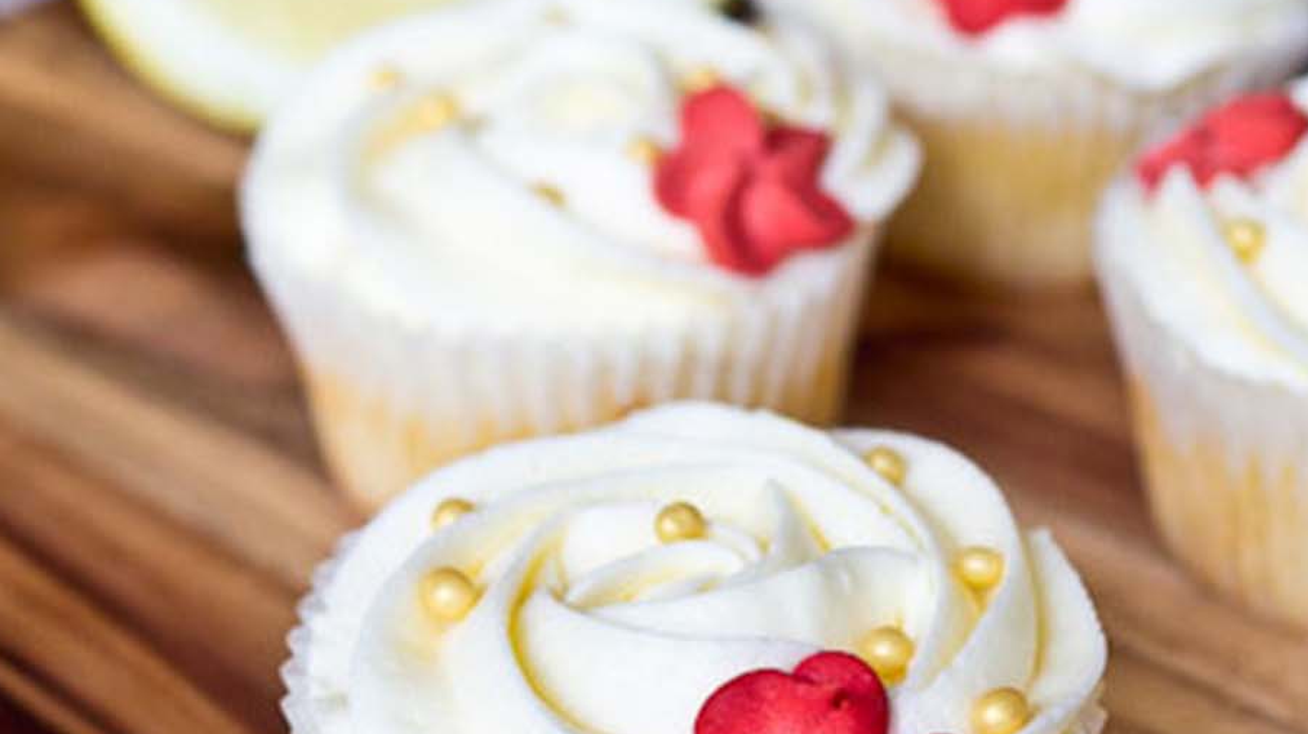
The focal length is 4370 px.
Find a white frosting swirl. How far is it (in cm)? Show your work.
Pixel: (680, 625)
Edges: (315, 672), (1096, 620)
Size in pixels = √((1096 - 315)² + (672 - 620)²) = 783 px
Physical size ≈ 6.6 cm
Distance = focal length · physical size / size in pixels = 4370 · 6.6 / 783 = 36.8 cm
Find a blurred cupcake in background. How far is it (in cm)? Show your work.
Pixel: (562, 221)
Edges: (256, 273), (913, 168)
Size in pixels = √((913 - 256)² + (273 - 168)²) = 665 px
Physical size ≈ 6.8 cm
Distance = focal length · physical size / size in pixels = 4370 · 6.8 / 665 = 44.7 cm
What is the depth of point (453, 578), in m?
0.373
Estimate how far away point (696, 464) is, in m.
0.387
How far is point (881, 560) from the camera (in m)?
0.374
